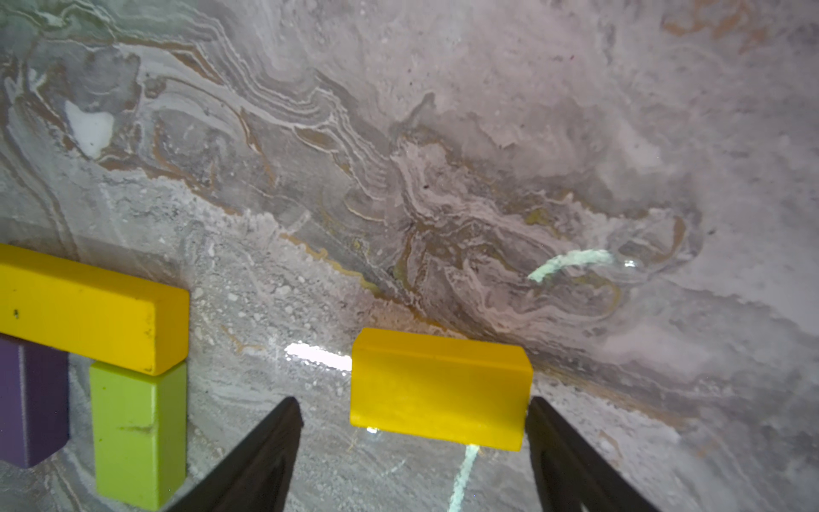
Prompt: Give the true size of the yellow block at (433, 386) along its longest axis.
Response: 5.9 cm

Prompt: Find the depth of the yellow block at (433, 386).
Response: 9.7 cm

